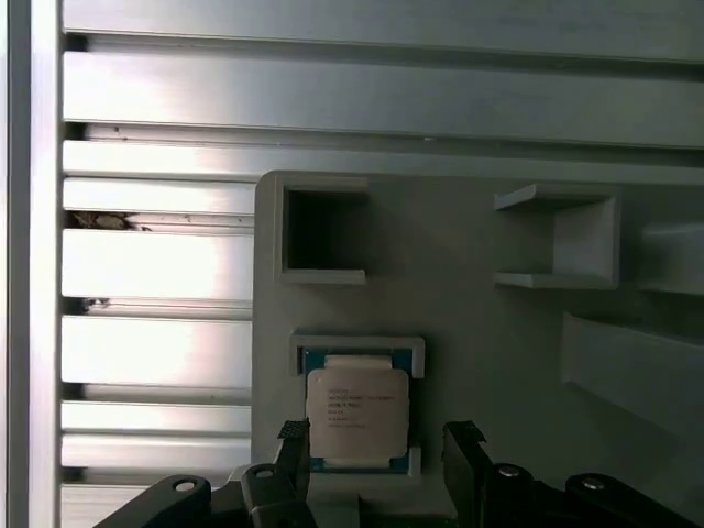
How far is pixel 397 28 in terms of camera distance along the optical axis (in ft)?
0.643

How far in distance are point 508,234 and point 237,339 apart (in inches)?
5.20

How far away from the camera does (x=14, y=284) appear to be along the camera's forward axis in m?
0.196

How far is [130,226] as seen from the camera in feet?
0.659

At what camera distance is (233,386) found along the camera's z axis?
0.201 meters

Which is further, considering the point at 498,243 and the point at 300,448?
the point at 498,243

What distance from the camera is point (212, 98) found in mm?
195

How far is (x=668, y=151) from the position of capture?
203mm

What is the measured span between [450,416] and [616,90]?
0.555 feet

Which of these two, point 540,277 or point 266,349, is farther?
point 266,349

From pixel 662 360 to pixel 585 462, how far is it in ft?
0.287

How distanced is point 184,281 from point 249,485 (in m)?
0.120

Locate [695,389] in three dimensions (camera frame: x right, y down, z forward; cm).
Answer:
(10.1, 3.5, 12.6)

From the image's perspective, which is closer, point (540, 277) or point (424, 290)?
point (540, 277)

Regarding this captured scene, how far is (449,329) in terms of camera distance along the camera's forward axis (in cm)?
19.6

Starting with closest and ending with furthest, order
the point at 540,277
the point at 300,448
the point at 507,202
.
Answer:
the point at 300,448 < the point at 540,277 < the point at 507,202

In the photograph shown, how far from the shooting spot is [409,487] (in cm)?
19.9

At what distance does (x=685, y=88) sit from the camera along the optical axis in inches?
7.91

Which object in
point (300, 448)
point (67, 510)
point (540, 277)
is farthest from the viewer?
point (67, 510)

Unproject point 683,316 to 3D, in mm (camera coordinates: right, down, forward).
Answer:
(155, 22, 200)

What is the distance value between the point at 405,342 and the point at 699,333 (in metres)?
0.141

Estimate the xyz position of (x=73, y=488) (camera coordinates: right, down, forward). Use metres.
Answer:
(-0.130, 0.103, 0.201)

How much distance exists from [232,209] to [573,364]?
0.554 feet
